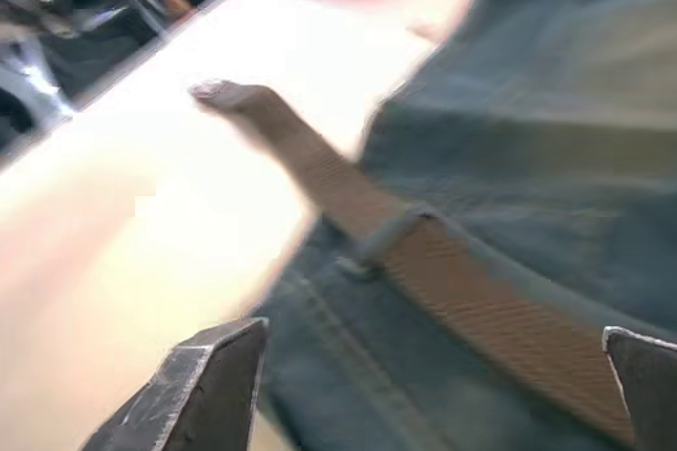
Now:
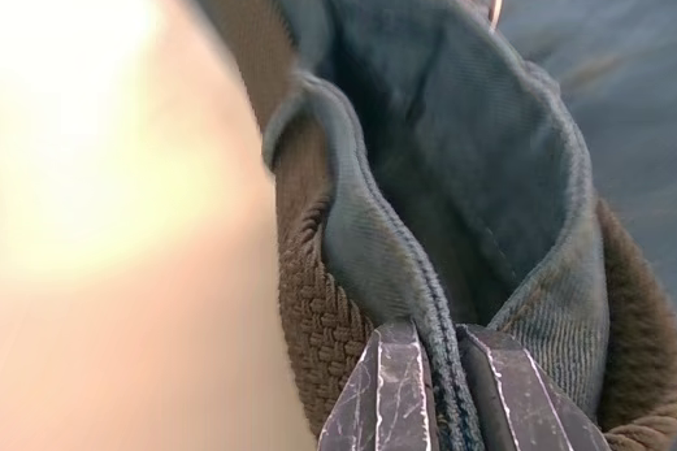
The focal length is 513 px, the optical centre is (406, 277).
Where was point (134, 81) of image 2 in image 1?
hidden
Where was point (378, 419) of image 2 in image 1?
on the gripper
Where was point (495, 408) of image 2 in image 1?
on the gripper
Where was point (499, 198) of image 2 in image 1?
out of view
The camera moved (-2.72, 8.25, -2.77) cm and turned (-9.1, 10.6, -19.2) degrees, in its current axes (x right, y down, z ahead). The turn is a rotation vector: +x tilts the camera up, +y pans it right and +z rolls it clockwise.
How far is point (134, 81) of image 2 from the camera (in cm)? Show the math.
In image 1: hidden, so can't triangulate
Depth by eye ≈ 26.3 cm
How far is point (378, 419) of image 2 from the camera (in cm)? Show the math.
In image 1: it moves with the camera, so can't triangulate
Depth by eye ≈ 6.3 cm
